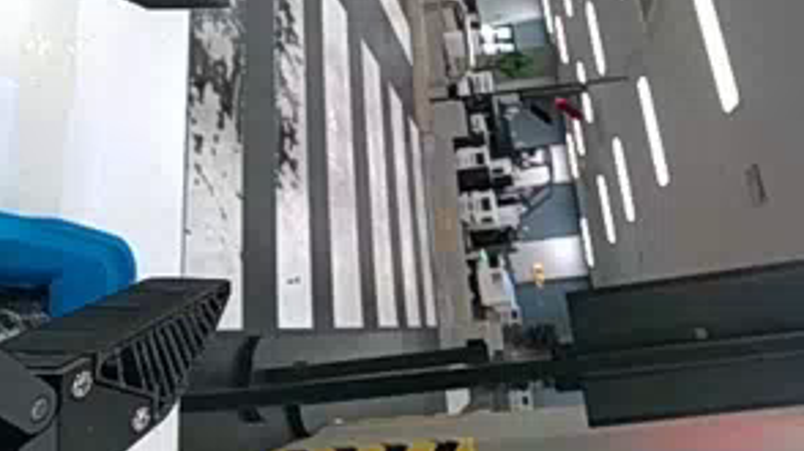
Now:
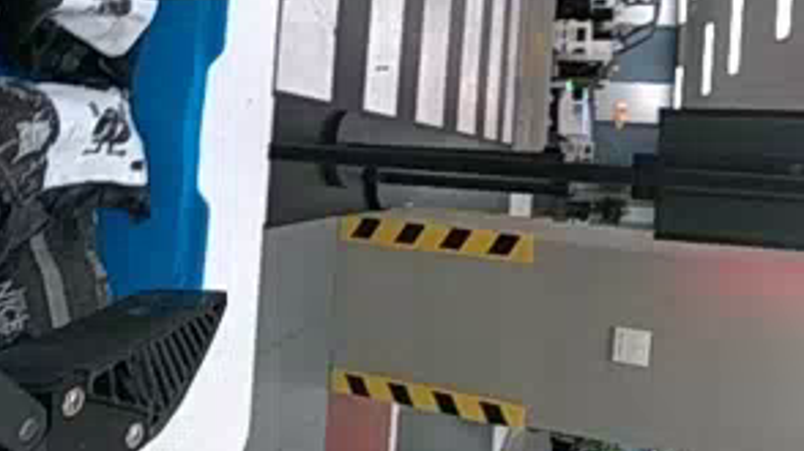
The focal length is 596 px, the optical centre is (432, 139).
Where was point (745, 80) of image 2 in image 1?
[643, 226]
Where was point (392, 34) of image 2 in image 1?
[299, 245]
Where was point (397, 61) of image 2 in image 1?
[308, 271]
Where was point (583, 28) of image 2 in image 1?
[487, 198]
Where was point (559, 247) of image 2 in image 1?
[500, 445]
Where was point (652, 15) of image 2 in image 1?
[547, 174]
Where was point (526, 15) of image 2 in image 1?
[430, 195]
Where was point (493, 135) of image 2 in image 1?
[417, 321]
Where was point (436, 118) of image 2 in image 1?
[355, 318]
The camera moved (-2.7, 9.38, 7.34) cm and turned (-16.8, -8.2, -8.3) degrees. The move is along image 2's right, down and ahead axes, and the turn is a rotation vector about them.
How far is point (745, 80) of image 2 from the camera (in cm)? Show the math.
Match in image 1: (643, 226)
Lens distortion: small
Corrected for the turn = (643, 226) rotated by (16.8, 8.2, 8.3) degrees = (740, 88)
Disparity in y = 88 - 80 = 8 px, too small to triangulate
Estimated depth ≈ 592.7 cm
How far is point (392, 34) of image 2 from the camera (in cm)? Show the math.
Match in image 1: (299, 245)
Lens distortion: small
Corrected for the turn = (299, 245) rotated by (16.8, 8.2, 8.3) degrees = (386, 55)
Disparity in y = 55 - 34 = 21 px
Pixels from centre = 55 - 139 = -84 px
Depth = (focal length * move down - pixels from centre * move ahead) / disparity = (596 * 9.38 - (-84) * 7.34) / 21 = (5590.48 - (-616.56)) / 21 = 6207.04 / 21 = 295.6 cm
